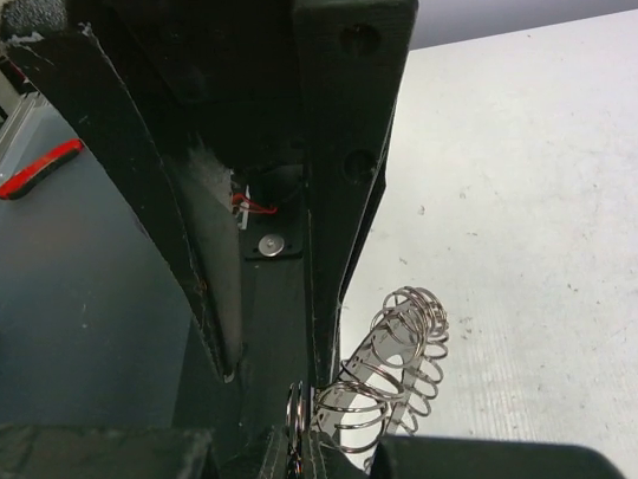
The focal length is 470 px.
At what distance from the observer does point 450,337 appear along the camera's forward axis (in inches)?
16.62

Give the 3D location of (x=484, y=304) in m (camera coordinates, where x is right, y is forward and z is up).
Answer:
(0.151, 0.432, -0.059)

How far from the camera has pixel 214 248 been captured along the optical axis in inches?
5.31

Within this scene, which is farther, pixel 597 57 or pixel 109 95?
pixel 597 57

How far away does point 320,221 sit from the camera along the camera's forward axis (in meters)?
0.114

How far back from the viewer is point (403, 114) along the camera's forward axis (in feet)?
1.963

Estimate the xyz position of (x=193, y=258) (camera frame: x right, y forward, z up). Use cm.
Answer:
(-3.4, 12.4, -0.5)

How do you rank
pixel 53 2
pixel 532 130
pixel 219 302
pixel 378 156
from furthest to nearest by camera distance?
pixel 532 130 → pixel 219 302 → pixel 378 156 → pixel 53 2

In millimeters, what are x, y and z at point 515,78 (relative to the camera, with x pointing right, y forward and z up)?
(245, 586, 201)

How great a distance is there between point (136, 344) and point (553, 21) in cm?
74.1

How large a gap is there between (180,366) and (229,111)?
38.4 centimetres

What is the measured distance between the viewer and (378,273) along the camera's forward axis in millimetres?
475

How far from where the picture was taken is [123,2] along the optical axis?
86 mm

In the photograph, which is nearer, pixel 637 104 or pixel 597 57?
pixel 637 104

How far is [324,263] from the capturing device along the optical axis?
0.121m

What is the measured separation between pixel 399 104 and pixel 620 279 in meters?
0.327

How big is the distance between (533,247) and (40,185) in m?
0.682

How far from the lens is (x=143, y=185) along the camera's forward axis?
0.110 metres

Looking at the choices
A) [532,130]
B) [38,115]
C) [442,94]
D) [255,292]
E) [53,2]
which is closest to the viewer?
[53,2]

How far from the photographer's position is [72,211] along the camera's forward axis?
2.087 feet

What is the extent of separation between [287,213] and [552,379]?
1.006ft

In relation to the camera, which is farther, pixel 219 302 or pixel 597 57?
pixel 597 57

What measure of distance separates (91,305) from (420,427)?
38.5cm
